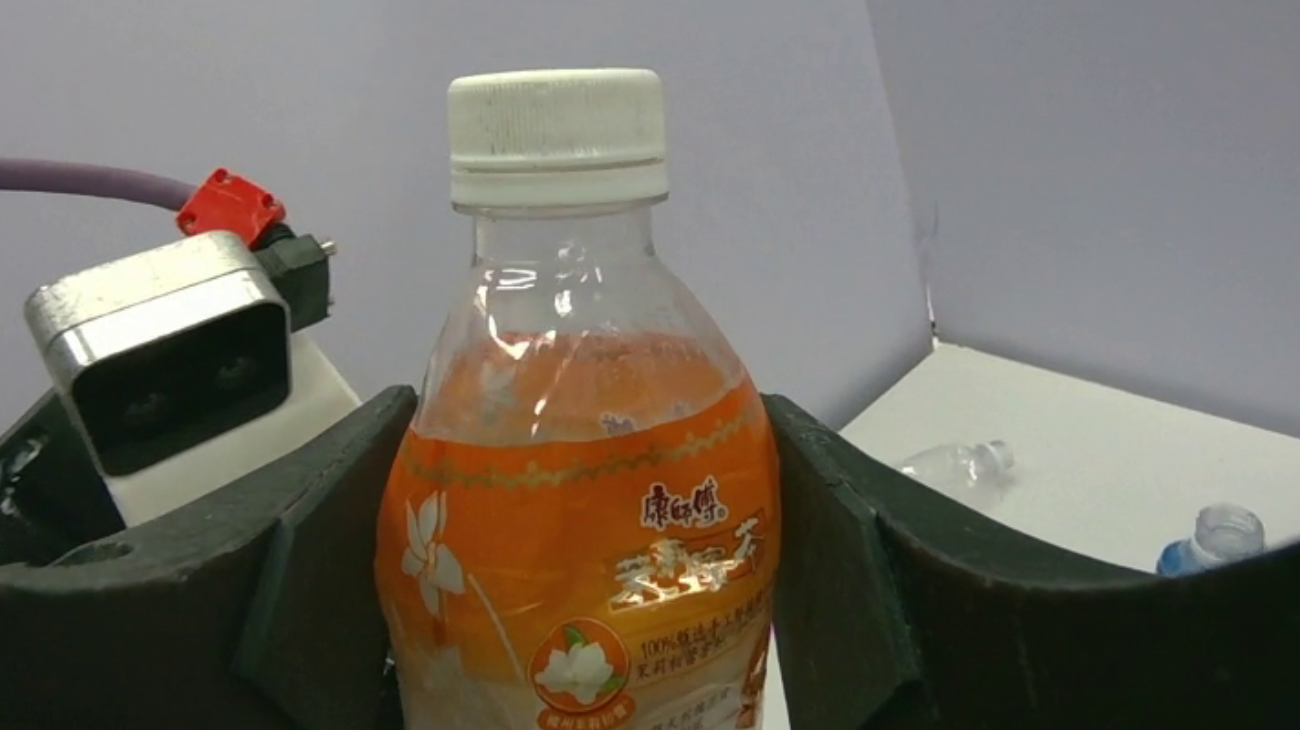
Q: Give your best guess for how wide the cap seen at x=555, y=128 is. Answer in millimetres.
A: Looks like 17 mm.
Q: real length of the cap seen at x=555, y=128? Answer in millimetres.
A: around 28 mm
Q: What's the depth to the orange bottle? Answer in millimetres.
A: Its depth is about 94 mm.
